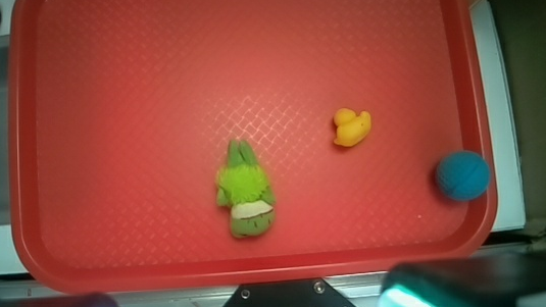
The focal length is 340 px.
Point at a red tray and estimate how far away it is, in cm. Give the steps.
Location: (257, 47)
Edges: (8, 123), (484, 102)
Size in pixels = √((484 − 8)² + (123 − 102)²) = 476 px
Real size ≈ 41.4 cm
Depth = focal length × real size ÷ size in pixels = 340 × 41.4 ÷ 476 = 29.6 cm
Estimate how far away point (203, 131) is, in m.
0.292
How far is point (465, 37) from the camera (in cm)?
28.7
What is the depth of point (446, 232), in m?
0.292
